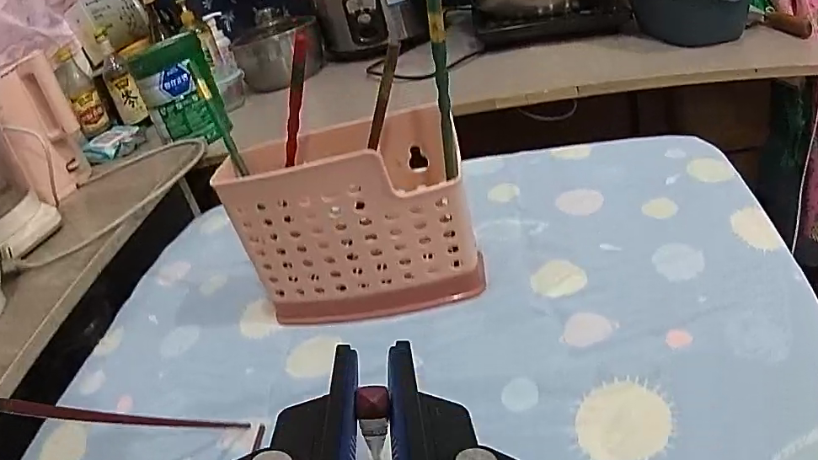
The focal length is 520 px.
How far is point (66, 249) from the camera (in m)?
0.59
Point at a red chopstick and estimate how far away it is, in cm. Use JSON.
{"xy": [294, 106], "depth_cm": 35.4}
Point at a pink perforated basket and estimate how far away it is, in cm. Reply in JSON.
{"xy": [355, 232], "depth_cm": 39.4}
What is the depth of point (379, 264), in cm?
40.9
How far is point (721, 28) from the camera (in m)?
0.65
